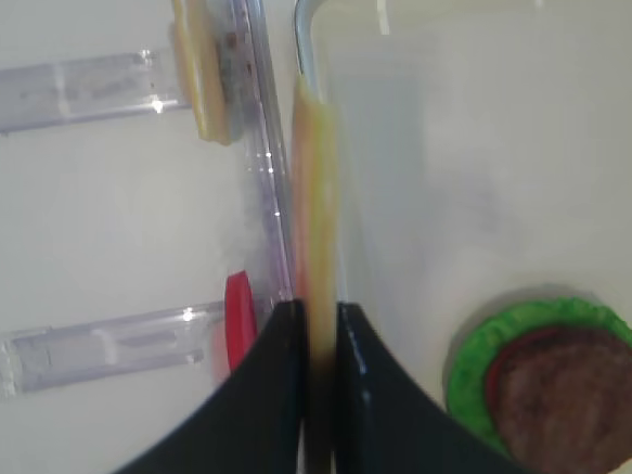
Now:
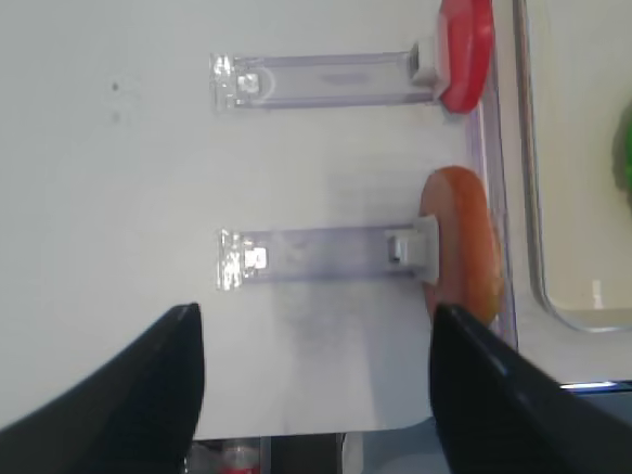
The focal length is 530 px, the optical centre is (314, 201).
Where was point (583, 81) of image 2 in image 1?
[411, 312]
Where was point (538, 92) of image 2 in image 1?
hidden
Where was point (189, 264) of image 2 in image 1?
out of view
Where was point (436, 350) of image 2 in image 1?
on the gripper
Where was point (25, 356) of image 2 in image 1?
out of view
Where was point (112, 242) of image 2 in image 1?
out of view
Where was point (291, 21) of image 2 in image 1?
[75, 285]
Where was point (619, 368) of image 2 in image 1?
out of view
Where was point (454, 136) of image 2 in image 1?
hidden
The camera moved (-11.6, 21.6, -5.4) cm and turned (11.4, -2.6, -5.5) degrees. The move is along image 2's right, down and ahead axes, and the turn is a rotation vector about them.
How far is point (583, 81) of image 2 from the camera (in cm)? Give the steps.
Match in image 1: (411, 312)
Lens distortion: small
Corrected for the turn = (411, 312) rotated by (-11.4, 2.6, 5.5) degrees = (426, 441)
Disparity in y = 441 - 81 = 360 px
Pixels from centre = 441 - 201 = 240 px
Depth = (focal length * move down - pixels from centre * move ahead) / disparity = (530 * 21.6 - 240 * (-5.4)) / 360 = (11448 - (-1296)) / 360 = 12744 / 360 = 35.4 cm
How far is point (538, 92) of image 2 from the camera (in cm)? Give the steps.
Match in image 1: hidden, so can't triangulate
Depth: about 35.5 cm
